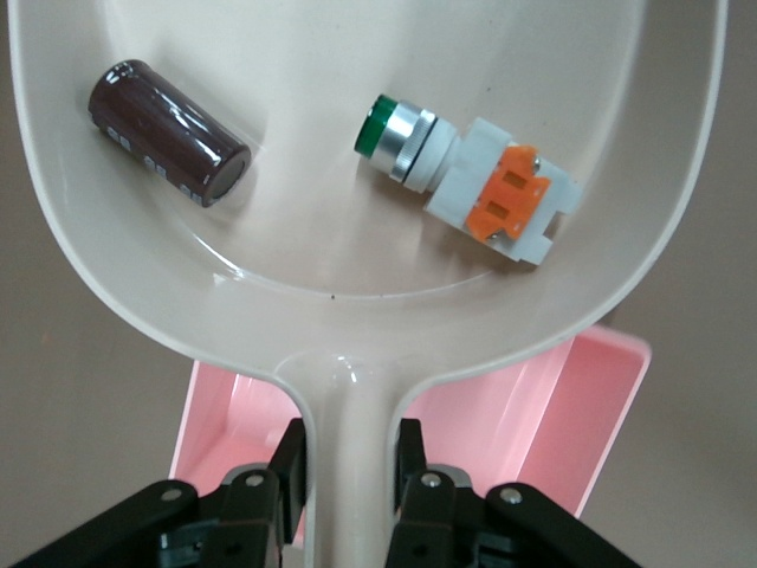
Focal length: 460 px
**The dark brown cylindrical capacitor: how wide (m)?**
0.029 metres.

**From where this photo was taken, how far away is the white-grey push-button switch (m)?**
0.171 metres.

